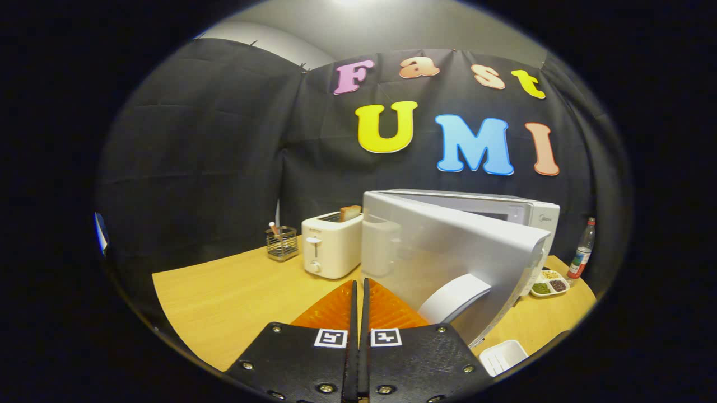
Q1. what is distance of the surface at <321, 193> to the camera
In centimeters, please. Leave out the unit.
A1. 88.8

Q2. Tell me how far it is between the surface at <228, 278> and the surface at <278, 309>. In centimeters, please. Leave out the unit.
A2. 19.8

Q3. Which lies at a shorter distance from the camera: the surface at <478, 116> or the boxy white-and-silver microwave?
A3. boxy white-and-silver microwave

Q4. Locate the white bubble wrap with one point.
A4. White bubble wrap not visible.

